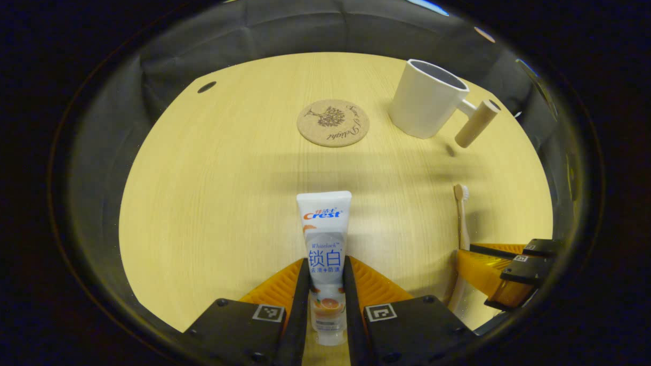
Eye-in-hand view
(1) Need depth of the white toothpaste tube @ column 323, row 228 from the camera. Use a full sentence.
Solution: From the lens, the white toothpaste tube @ column 323, row 228 is about 11.4 cm away.
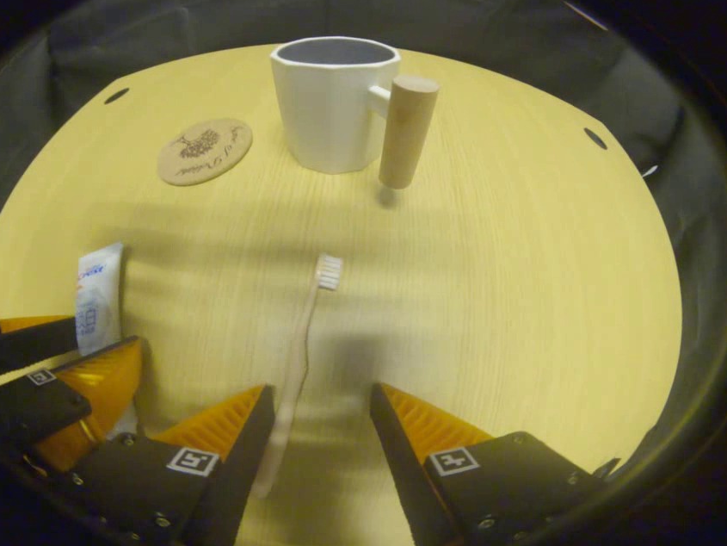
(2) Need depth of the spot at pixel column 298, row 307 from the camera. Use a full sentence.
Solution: From the lens, the spot at pixel column 298, row 307 is about 16.3 cm away.
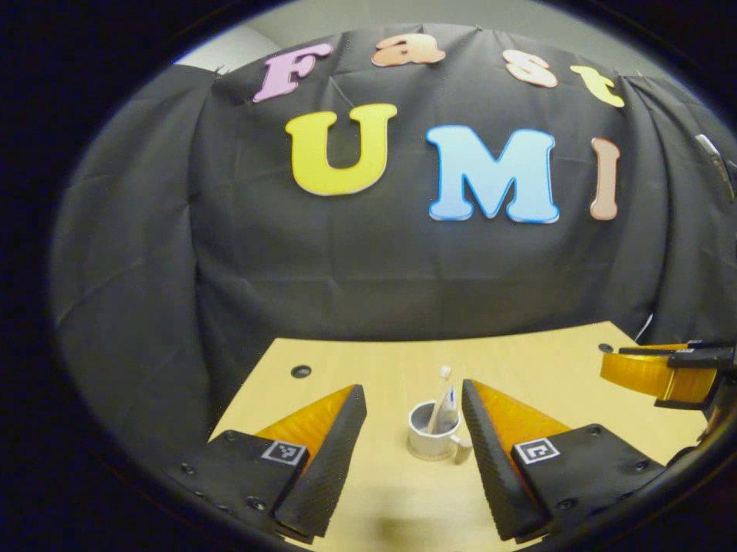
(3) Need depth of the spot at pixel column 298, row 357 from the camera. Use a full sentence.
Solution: From the lens, the spot at pixel column 298, row 357 is about 56.8 cm away.
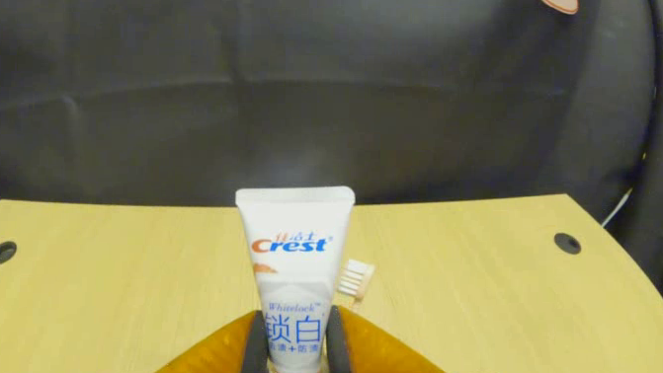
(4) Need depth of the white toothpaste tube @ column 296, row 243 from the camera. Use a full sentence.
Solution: From the lens, the white toothpaste tube @ column 296, row 243 is about 10.0 cm away.
